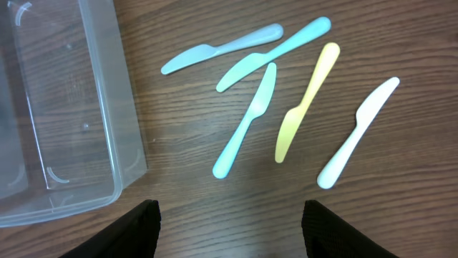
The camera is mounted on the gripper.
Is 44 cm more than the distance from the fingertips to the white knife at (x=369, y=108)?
Yes.
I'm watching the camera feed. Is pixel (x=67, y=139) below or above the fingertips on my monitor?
Above.
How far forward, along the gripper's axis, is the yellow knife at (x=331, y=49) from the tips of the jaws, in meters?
0.249 m.
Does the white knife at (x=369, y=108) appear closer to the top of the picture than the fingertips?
Yes.
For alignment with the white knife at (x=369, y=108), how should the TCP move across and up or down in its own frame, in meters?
0.186 m right; 0.032 m down.
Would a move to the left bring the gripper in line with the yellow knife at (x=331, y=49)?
No.
